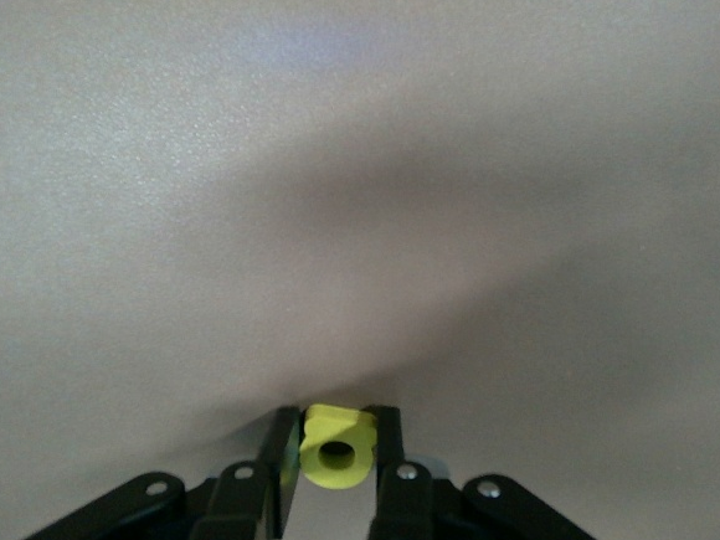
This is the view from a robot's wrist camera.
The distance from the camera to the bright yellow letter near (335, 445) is 161 millimetres.
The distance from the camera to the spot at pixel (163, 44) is 133 millimetres.
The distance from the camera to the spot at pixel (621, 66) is 138 millimetres.
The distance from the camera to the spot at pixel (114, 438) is 158 millimetres.
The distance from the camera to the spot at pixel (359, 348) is 154 millimetres.
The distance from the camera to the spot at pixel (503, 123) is 140 millimetres.
